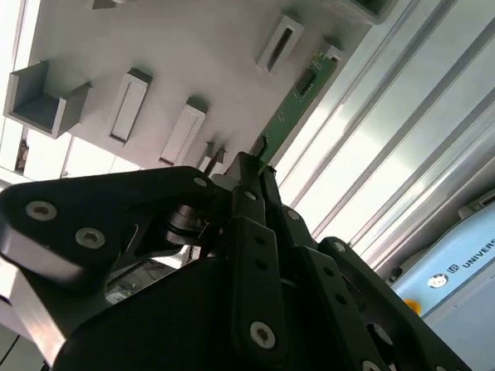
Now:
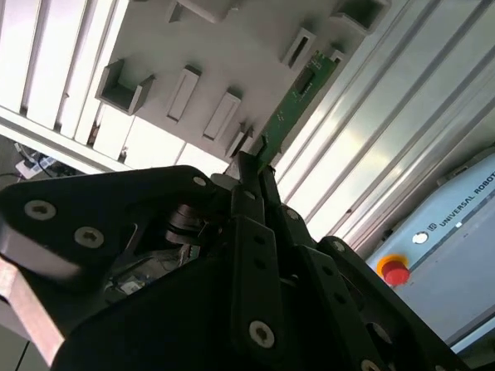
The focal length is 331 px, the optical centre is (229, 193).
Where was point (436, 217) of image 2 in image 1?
[458, 257]
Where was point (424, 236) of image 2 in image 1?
[443, 279]
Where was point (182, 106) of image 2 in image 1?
[129, 123]
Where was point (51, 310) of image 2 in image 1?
on the gripper
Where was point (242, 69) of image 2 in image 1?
[205, 73]
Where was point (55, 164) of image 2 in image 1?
hidden
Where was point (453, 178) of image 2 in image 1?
[479, 209]
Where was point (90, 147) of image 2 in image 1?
[20, 173]
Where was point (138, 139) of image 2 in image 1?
[79, 163]
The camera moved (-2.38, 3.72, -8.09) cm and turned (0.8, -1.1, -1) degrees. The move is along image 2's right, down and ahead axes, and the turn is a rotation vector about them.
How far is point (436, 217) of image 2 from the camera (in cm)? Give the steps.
Same point in image 1: (458, 257)
Lens distortion: small
Corrected for the turn = (458, 257) rotated by (-0.8, 1.1, 1) degrees = (467, 267)
Disparity in y = 267 - 217 = 50 px
Pixels from centre = 267 - 193 = 74 px
Depth = (focal length * move down - pixels from centre * move ahead) / disparity = (331 * 3.72 - 74 * (-8.09)) / 50 = (1231.32 - (-598.66)) / 50 = 1829.98 / 50 = 36.6 cm
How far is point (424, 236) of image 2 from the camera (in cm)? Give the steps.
Same point in image 1: (443, 279)
Lens distortion: small
Corrected for the turn = (443, 279) rotated by (-0.8, 1.1, 1) degrees = (451, 289)
Disparity in y = 289 - 236 = 53 px
Pixels from centre = 289 - 193 = 96 px
Depth = (focal length * move down - pixels from centre * move ahead) / disparity = (331 * 3.72 - 96 * (-8.09)) / 53 = (1231.32 - (-776.64)) / 53 = 2007.96 / 53 = 37.9 cm
